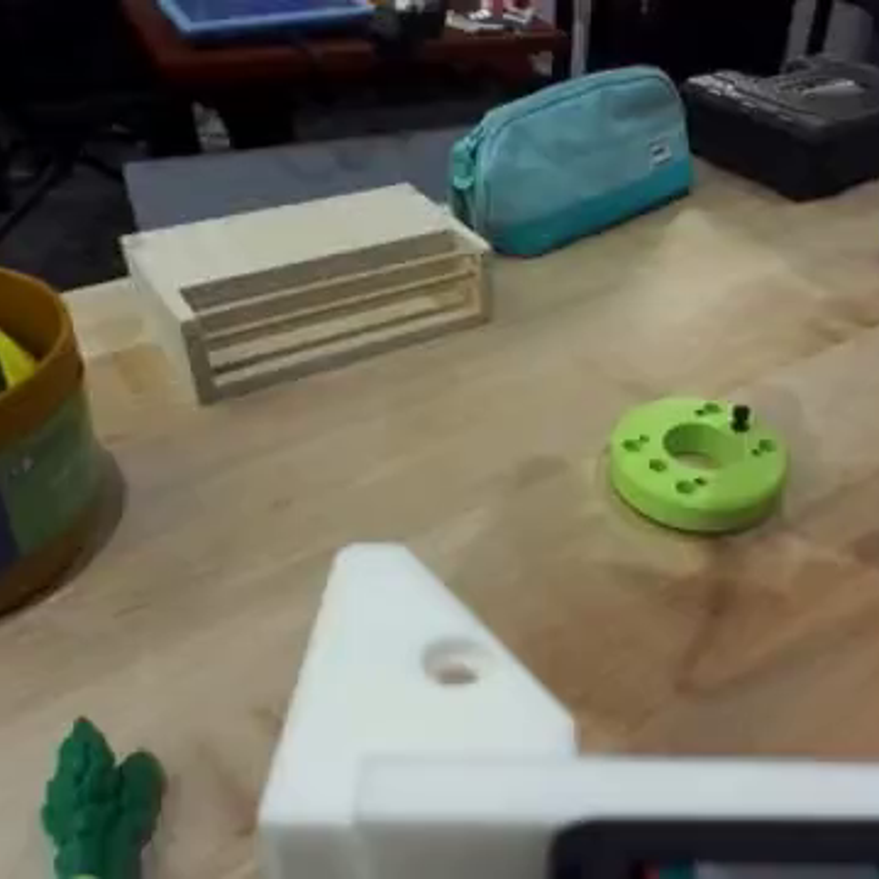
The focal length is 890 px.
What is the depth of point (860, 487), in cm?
45.9
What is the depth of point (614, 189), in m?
0.675
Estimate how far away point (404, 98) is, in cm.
156.1
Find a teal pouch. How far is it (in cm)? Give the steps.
Location: (572, 157)
Endpoints: (540, 90), (597, 231)
Size in the image = sqrt((597 - 540)^2 + (231 - 90)^2) = 152 px
Physical size: about 10.6 cm
Depth = focal length * physical size / size in the image = 890 * 10.6 / 152 = 62.1 cm
